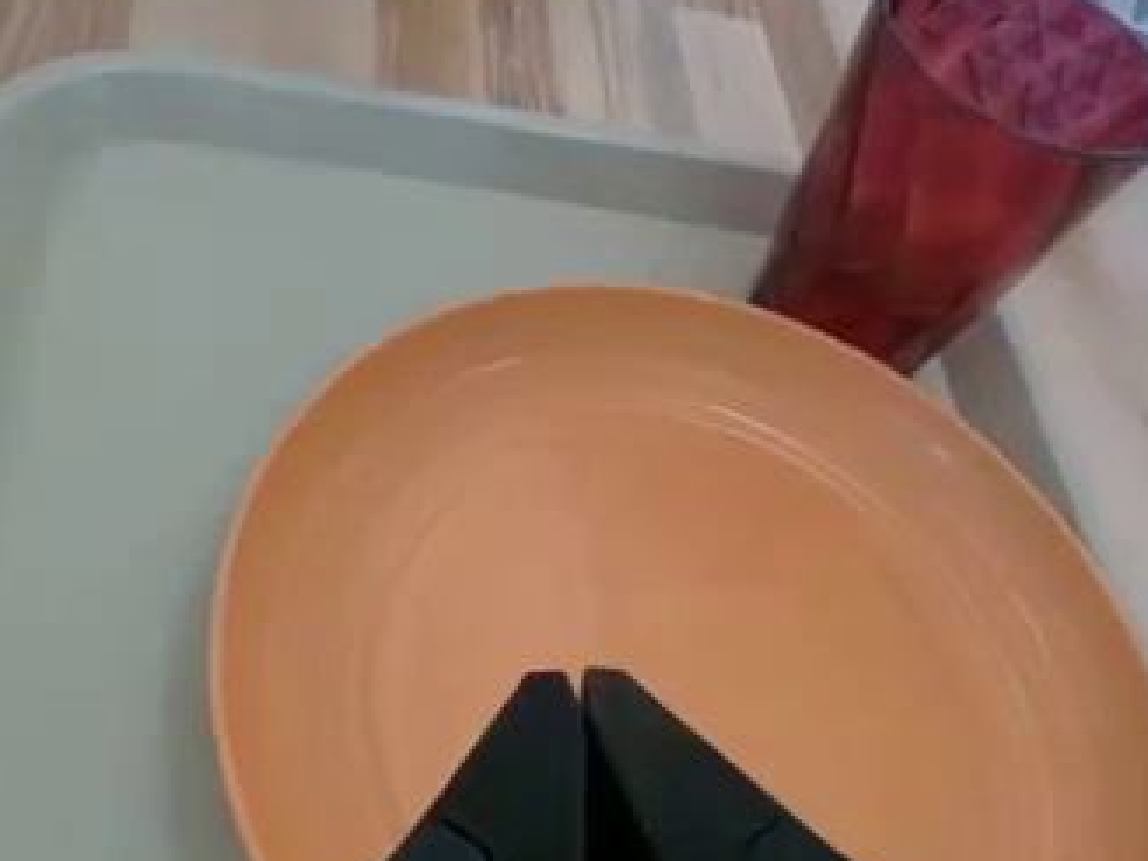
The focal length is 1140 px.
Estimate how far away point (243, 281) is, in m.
0.351
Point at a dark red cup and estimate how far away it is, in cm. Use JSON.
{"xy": [1009, 169], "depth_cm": 30.1}
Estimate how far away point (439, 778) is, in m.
0.268
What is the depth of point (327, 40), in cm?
43.3
